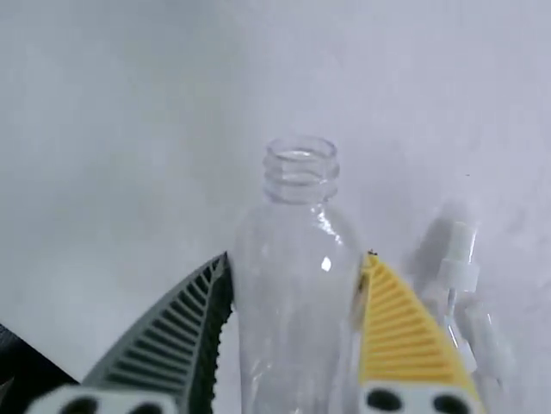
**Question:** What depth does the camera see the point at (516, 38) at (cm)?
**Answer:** About 23.4 centimeters.

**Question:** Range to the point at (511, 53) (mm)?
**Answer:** Roughly 235 millimeters.

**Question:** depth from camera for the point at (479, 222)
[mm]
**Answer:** Its depth is about 248 millimeters.

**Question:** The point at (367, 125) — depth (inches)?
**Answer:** It's about 9.8 inches away.

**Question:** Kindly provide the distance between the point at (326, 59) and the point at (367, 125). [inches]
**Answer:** It's about 1.9 inches.

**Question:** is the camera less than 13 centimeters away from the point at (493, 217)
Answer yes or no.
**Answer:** no

